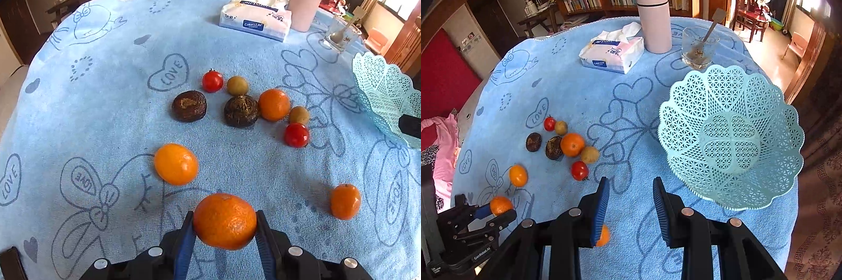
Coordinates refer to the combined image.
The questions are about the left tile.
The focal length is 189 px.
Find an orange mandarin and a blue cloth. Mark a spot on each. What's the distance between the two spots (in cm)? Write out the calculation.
Orange mandarin: at (224, 221), depth ≈ 9.4 cm
Blue cloth: at (105, 119), depth ≈ 20.0 cm
Offset in the image plane ≈ 17.8 cm
Depth offset = 20.0 − 9.4 = 10.6 cm
Straight-line distance = √(offset in the image plane² + depth offset²) = √(17.8² + 10.6²) = 20.7 cm
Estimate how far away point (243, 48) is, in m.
0.258
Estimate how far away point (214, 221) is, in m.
0.095
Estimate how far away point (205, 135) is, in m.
0.203
